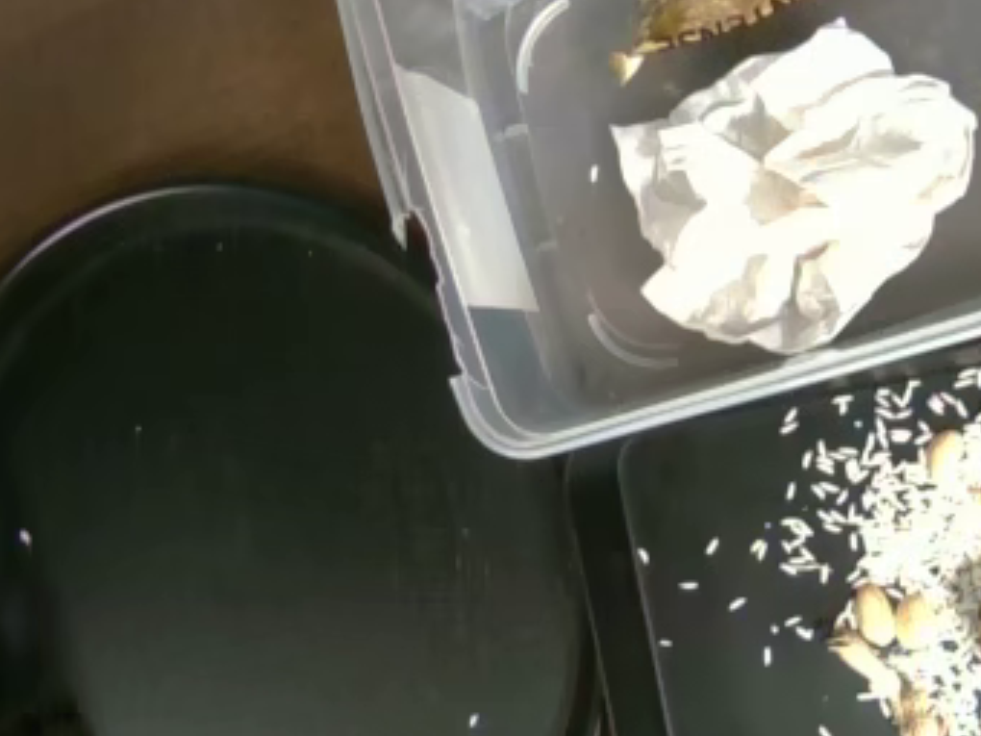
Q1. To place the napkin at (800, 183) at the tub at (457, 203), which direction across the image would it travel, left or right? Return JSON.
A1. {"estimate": "left"}

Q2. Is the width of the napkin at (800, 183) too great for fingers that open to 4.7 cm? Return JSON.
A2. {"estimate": true}

